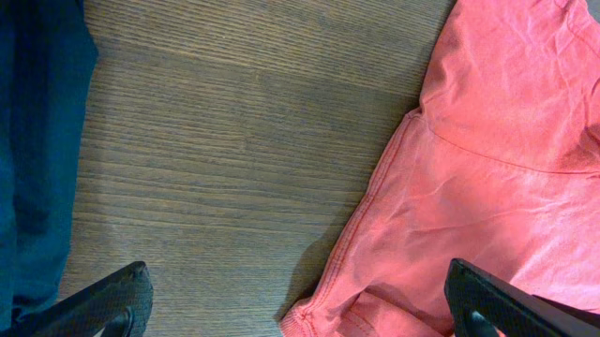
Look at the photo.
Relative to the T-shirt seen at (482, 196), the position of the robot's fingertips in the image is lower.
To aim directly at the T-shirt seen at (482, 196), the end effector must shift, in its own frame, down.
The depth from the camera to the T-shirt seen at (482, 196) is 9.7 inches.
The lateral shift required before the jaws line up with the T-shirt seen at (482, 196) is 5.8 inches right.
